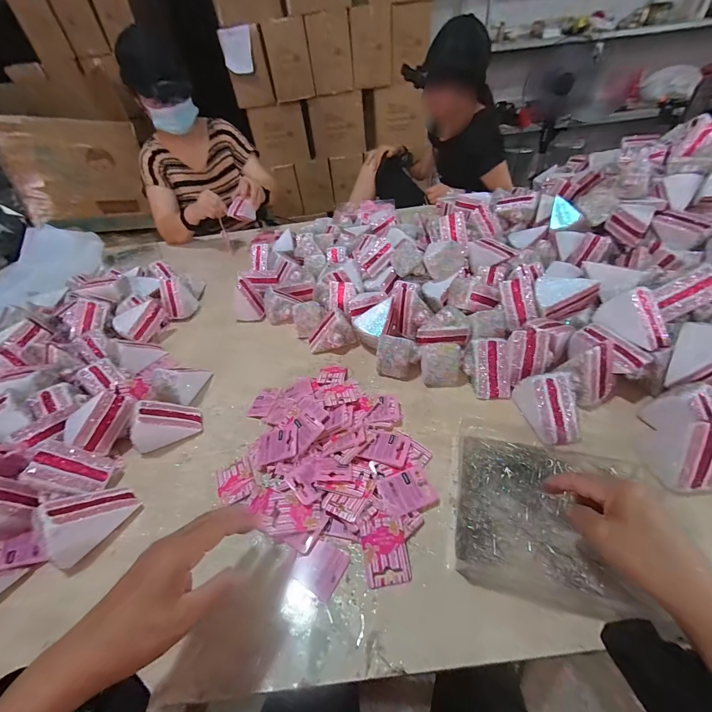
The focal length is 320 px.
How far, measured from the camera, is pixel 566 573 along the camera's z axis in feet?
1.029

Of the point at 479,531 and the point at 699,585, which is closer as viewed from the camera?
the point at 699,585

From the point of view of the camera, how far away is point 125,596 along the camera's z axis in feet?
0.729

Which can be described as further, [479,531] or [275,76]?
[275,76]

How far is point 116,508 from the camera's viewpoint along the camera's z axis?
0.392 metres

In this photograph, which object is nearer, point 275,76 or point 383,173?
point 383,173

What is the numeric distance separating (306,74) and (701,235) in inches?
97.65

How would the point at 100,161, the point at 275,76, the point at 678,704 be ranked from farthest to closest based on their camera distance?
the point at 275,76 > the point at 100,161 > the point at 678,704

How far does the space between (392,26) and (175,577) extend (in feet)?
9.688

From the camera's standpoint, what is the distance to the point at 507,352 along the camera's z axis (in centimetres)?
47.9

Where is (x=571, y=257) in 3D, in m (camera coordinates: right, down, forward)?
(0.477, -0.218, 0.699)

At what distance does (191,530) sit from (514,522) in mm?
326

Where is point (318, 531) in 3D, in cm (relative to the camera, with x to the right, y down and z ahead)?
(-4.3, 19.9, 35.8)

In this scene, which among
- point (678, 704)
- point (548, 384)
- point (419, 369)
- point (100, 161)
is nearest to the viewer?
point (678, 704)

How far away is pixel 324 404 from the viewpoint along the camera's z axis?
47.3cm

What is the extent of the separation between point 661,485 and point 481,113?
4.535 ft

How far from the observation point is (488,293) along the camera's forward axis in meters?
0.584

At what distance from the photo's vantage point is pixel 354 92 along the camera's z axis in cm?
221.7

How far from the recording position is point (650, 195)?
2.281 feet

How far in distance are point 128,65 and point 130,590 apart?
4.902 feet

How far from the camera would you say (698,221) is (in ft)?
1.990

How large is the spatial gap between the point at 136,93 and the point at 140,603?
58.05 inches

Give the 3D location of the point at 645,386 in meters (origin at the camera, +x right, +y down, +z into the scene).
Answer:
(0.418, 0.044, 0.456)
